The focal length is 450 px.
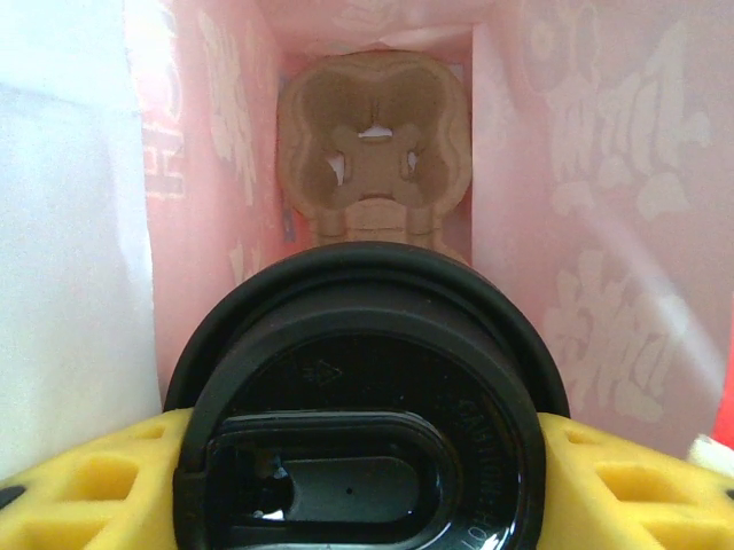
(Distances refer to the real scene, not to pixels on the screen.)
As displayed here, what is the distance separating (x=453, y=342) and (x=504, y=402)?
0.045ft

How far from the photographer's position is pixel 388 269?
0.289ft

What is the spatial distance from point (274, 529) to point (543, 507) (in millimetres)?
48

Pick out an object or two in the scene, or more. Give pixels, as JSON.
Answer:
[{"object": "brown pulp carrier", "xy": [372, 149]}]

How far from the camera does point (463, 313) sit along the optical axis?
8.8 cm

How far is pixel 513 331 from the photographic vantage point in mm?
91

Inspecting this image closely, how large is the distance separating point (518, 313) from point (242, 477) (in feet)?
0.202

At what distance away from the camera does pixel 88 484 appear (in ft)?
0.233

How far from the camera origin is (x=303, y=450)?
7.9 centimetres

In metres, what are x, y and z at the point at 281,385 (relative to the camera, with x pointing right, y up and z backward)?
(-0.016, -0.020, -0.079)

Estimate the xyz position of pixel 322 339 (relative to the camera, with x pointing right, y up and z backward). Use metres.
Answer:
(-0.008, -0.012, -0.077)

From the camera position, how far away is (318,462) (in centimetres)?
7.9

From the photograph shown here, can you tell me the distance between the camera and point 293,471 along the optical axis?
0.080 meters

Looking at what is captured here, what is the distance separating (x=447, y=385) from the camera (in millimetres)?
78
